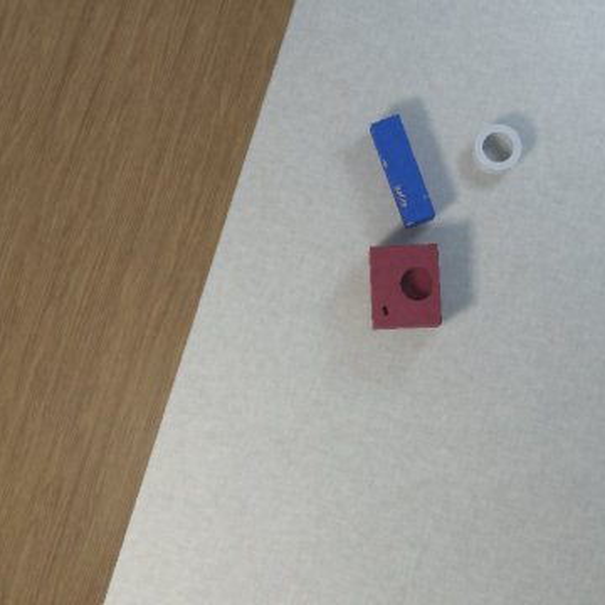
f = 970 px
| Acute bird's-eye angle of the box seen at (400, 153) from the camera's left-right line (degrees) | 71 |
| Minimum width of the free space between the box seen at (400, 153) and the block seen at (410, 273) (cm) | 2 |
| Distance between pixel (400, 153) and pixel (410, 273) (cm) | 12 |
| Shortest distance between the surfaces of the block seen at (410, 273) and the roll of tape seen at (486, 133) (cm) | 10 |
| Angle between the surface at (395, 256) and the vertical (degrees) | 90 |
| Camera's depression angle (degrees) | 84 |
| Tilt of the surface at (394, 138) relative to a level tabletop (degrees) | 0 |
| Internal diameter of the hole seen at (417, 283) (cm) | 3 |
